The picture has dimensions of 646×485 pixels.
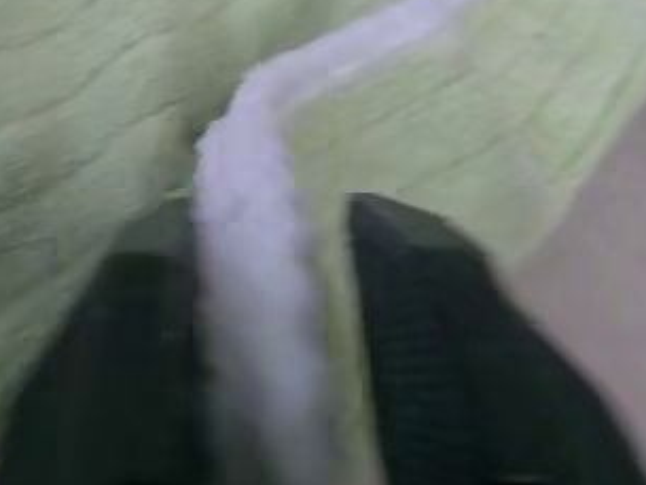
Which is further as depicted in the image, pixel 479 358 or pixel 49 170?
pixel 49 170

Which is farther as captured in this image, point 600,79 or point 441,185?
point 600,79

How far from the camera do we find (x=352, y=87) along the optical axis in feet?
0.434

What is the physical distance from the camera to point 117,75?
0.115 m

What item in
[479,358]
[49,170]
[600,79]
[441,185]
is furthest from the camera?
[600,79]

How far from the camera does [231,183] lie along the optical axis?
3.90 inches

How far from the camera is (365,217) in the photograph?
89 millimetres

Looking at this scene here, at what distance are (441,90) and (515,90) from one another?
30mm

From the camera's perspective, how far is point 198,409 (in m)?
0.068

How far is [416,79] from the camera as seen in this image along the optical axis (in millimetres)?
144

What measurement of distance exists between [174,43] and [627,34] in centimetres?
14.2

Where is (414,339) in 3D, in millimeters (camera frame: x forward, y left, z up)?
(77, -8, -8)

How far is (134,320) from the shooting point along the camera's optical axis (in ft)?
0.231

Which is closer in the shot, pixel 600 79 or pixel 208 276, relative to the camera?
pixel 208 276

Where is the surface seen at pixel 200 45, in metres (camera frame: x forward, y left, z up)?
(0.126, 0.019, 0.031)

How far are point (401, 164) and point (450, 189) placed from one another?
12 millimetres

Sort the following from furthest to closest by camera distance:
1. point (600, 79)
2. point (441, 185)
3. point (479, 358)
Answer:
1. point (600, 79)
2. point (441, 185)
3. point (479, 358)

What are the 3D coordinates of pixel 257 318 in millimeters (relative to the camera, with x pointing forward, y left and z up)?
(86, 7, -8)

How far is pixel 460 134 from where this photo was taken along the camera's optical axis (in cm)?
14.9

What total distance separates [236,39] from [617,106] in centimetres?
11.1

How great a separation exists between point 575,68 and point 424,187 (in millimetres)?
77

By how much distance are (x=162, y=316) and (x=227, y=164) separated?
0.117 ft

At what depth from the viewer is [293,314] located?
0.087 m
